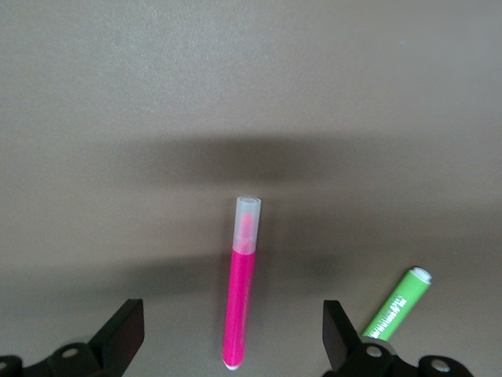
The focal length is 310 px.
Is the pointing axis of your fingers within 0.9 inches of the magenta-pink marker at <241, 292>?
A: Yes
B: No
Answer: A
